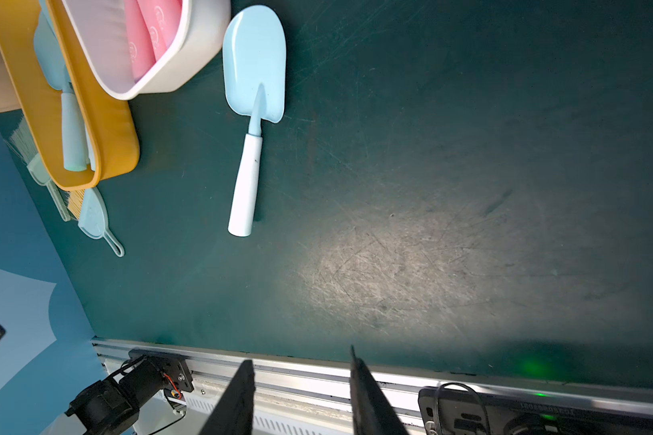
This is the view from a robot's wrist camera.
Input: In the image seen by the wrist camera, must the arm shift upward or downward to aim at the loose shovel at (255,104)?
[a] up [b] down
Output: a
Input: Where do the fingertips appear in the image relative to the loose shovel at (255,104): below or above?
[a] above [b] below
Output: b
